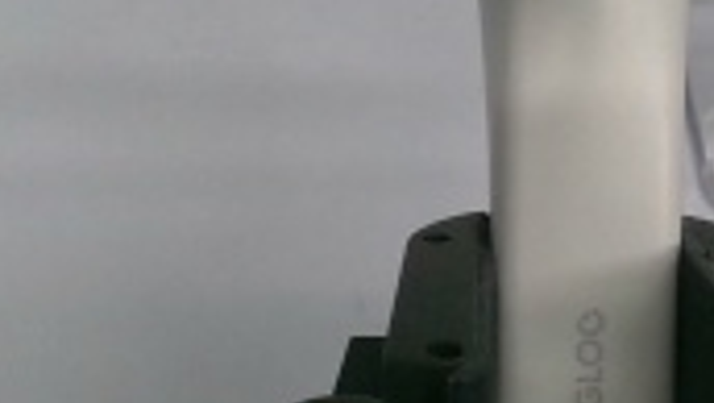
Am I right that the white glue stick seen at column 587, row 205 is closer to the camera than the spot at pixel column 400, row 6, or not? yes
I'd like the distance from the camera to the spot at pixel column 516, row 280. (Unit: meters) about 0.086 m
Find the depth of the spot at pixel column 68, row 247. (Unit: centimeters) about 17.0 cm
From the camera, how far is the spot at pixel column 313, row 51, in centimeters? about 19.4 cm
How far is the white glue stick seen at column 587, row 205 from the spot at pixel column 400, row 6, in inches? about 5.1 in
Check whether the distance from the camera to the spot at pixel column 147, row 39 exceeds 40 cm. no
